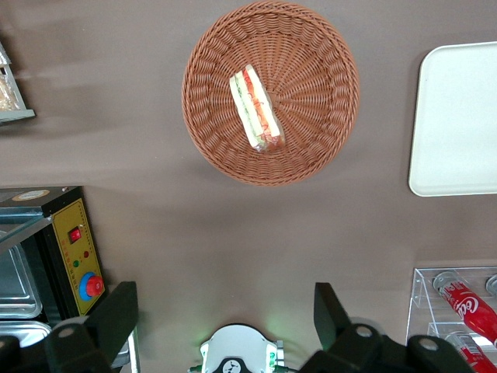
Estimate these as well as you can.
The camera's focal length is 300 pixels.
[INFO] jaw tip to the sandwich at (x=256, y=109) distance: 345 mm
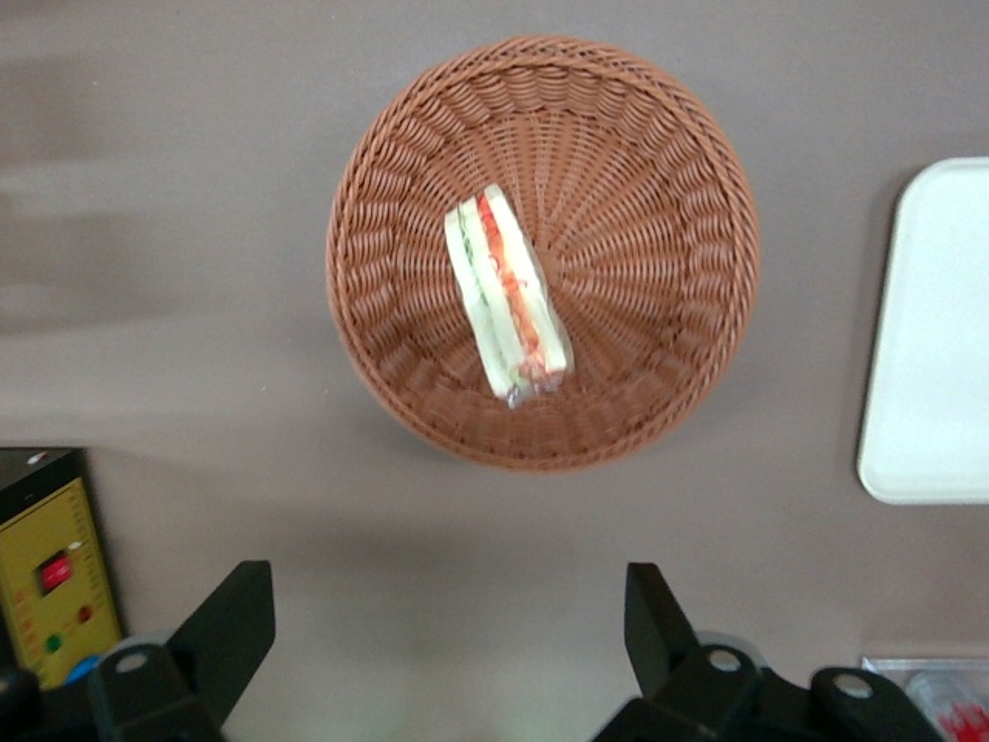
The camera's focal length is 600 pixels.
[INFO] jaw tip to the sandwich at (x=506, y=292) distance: 232 mm
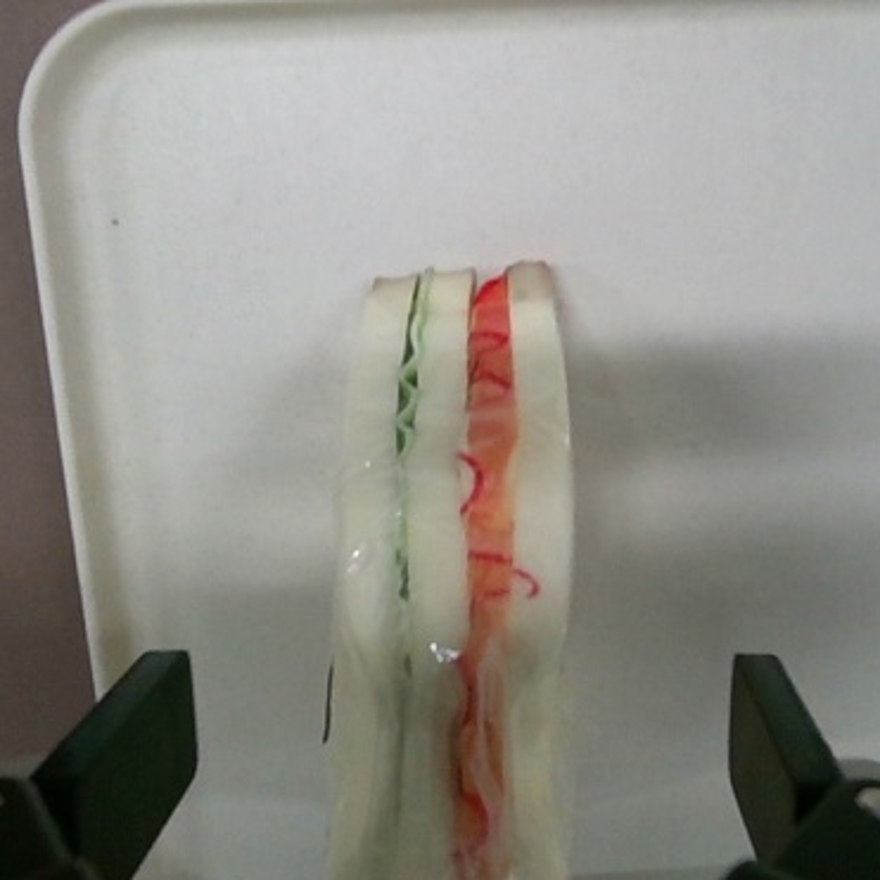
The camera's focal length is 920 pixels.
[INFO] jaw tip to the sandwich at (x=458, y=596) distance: 13 mm
